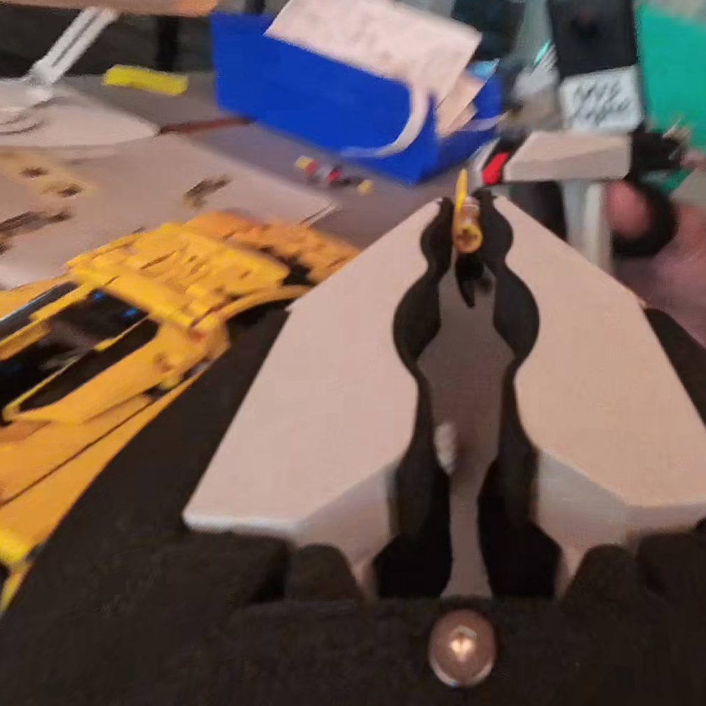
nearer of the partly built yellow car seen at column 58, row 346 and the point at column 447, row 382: The partly built yellow car seen at column 58, row 346.
